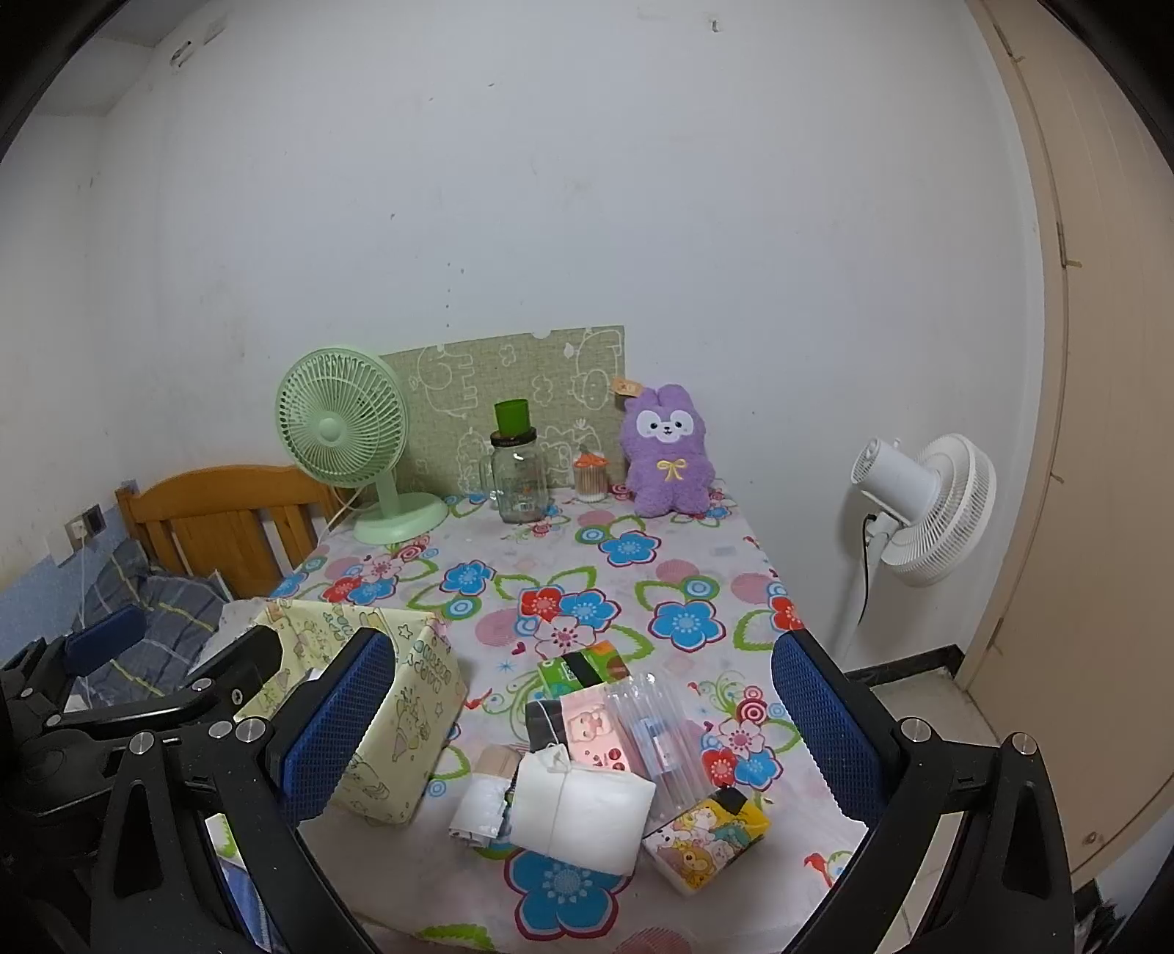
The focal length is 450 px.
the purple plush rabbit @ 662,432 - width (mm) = 122
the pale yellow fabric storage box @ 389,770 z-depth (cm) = 24
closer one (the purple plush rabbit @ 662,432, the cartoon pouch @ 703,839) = cartoon pouch
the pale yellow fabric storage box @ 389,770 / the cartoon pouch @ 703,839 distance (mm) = 208
